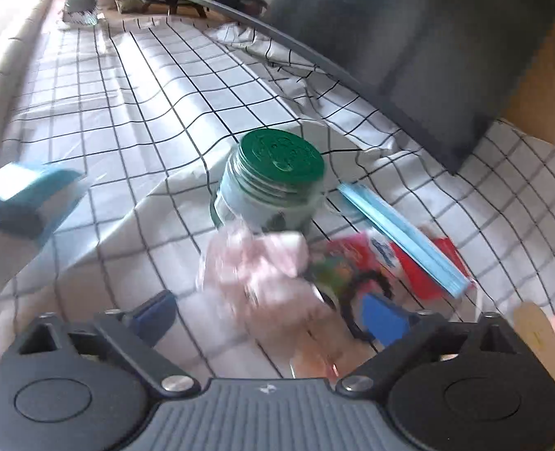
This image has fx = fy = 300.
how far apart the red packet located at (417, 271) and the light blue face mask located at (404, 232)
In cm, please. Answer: roughly 5.1 centimetres
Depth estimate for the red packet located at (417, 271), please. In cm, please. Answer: roughly 25.5 centimetres
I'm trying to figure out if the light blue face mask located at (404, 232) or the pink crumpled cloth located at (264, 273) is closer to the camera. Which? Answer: the pink crumpled cloth
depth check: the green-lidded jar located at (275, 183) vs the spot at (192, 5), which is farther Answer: the spot at (192, 5)
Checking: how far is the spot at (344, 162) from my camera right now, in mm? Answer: roughly 366 millimetres
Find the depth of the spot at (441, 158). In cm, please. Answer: roughly 28.6 centimetres
